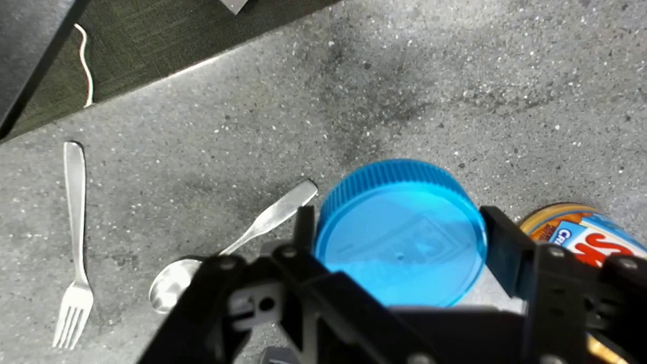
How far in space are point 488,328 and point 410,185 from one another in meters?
0.062

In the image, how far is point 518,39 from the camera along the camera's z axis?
0.733 feet

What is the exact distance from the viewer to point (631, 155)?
0.829ft

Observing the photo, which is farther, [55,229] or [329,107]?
[55,229]

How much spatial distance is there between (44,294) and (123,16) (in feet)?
3.521

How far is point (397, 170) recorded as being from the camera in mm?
149

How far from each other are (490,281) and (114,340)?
34.4cm

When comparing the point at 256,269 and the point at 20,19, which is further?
the point at 20,19

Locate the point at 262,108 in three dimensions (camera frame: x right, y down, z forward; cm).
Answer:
(-4.3, -5.0, 24.7)

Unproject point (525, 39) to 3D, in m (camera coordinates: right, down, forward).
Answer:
(0.120, -0.087, 0.223)

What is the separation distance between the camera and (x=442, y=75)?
23.4 cm

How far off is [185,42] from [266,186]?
106.5cm

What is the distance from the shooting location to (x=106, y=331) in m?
0.346

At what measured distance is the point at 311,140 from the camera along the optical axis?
0.256 metres

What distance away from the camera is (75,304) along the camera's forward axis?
0.316 m

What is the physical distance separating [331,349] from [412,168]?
0.084 metres

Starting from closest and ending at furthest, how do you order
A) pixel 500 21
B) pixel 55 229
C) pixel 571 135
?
pixel 500 21 < pixel 571 135 < pixel 55 229

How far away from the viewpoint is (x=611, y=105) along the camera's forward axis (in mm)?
239

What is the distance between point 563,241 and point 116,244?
1.067 ft

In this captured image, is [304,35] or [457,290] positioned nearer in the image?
[457,290]

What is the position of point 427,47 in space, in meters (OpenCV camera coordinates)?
(0.062, -0.083, 0.227)

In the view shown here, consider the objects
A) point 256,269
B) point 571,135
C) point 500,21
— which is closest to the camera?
point 256,269

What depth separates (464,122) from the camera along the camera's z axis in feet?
0.810
